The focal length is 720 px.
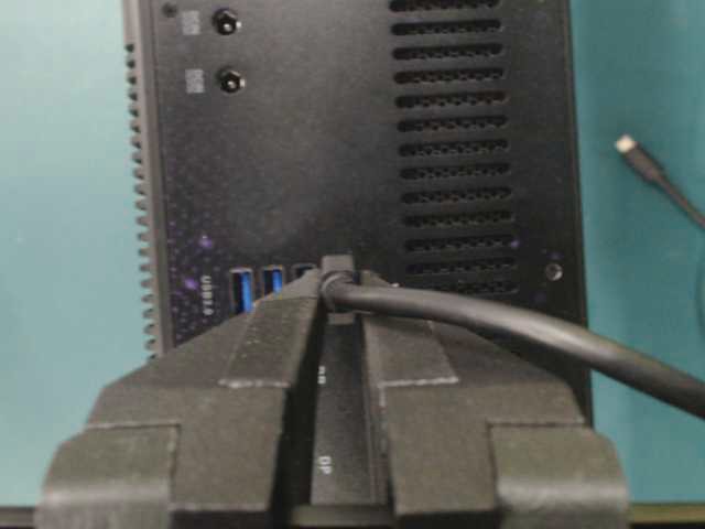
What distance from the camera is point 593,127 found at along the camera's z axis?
1.312 feet

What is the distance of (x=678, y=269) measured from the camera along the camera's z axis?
40.8 centimetres

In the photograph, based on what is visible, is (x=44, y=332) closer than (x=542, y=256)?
No

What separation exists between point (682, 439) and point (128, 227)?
336 mm

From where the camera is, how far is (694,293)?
1.341ft

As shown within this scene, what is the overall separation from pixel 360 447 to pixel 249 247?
0.065 m

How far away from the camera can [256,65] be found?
200 mm

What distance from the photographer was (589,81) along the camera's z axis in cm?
39.8

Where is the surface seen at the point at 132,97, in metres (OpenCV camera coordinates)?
(-0.062, -0.051, 0.204)

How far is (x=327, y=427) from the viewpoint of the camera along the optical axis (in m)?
0.203

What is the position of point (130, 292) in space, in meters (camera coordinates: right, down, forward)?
(-0.119, 0.010, 0.392)

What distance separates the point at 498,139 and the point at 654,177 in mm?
227

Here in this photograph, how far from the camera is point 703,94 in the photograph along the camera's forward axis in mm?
402

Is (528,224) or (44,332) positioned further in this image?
(44,332)

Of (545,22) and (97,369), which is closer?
(545,22)

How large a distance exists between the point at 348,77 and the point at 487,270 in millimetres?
68

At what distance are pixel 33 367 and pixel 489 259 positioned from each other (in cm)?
28.6

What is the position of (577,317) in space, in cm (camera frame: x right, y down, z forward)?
(6.7, 1.2, 20.8)

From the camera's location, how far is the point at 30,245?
15.22 inches

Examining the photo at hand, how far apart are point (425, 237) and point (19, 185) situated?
27.1cm

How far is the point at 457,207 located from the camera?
20.6cm
